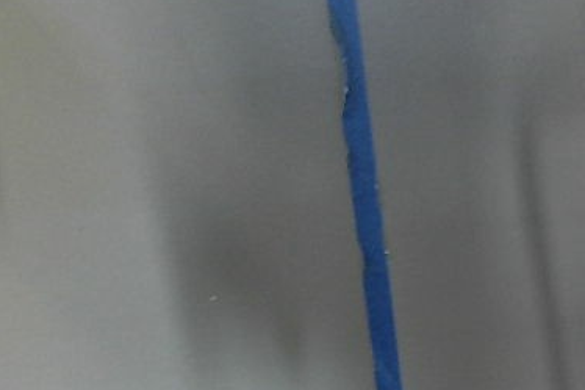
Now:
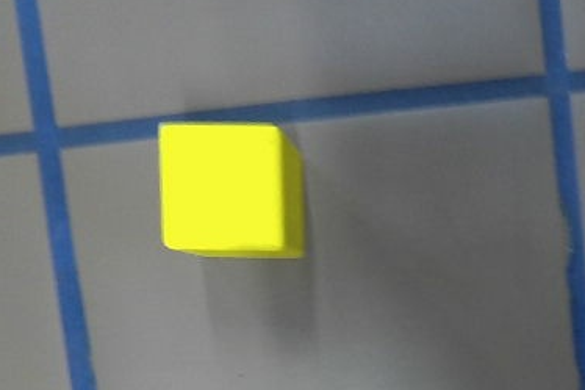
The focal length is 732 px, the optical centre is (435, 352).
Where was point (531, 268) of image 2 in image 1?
[294, 112]
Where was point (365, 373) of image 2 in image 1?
[75, 250]
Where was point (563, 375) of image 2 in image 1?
[342, 253]
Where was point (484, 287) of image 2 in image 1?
[232, 135]
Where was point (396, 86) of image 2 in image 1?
out of view
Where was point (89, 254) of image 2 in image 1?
out of view
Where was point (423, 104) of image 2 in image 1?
out of view
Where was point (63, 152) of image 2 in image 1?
out of view
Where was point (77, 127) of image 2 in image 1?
out of view
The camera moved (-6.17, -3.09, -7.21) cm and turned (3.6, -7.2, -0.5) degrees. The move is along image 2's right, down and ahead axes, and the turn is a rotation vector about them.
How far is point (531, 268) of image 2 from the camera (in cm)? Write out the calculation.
In image 1: (294, 112)
Lens distortion: small
Corrected for the turn = (294, 112) rotated by (-3.6, 7.2, 0.5) degrees = (391, 165)
Shift in x = 391 - 531 = -140 px
Pixels from centre = 391 - 435 = -44 px
Depth = (focal length · move right - pixels from centre · move ahead) / shift = (732 · (-6.17) - (-44) · (-7.21)) / (-140) = (-4516.44 - 317.24) / (-140) = -4833.68 / (-140) = 34.5 cm
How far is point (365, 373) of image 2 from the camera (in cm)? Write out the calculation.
In image 1: (75, 250)
Lens distortion: small
Corrected for the turn = (75, 250) rotated by (-3.6, 7.2, 0.5) degrees = (186, 298)
Shift in x = 186 - 365 = -179 px
Pixels from centre = 186 - 435 = -249 px
Depth = (focal length · move right - pixels from centre · move ahead) / shift = (732 · (-6.17) - (-249) · (-7.21)) / (-179) = (-4516.44 - 1795.29) / (-179) = -6311.73 / (-179) = 35.3 cm
